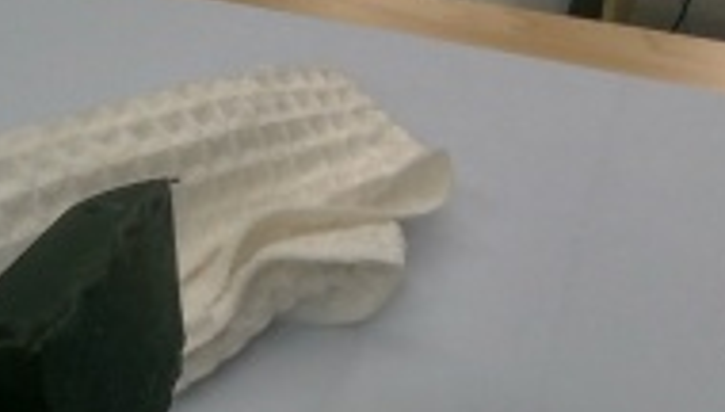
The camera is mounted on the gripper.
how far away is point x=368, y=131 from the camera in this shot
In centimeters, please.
30.5 centimeters

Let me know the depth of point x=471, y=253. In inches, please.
11.6 inches

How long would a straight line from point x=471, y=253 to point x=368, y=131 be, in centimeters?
5.8 centimeters

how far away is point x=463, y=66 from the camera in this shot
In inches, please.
15.5 inches

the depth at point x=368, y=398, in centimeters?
24.7 centimeters

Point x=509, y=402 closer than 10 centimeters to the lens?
no

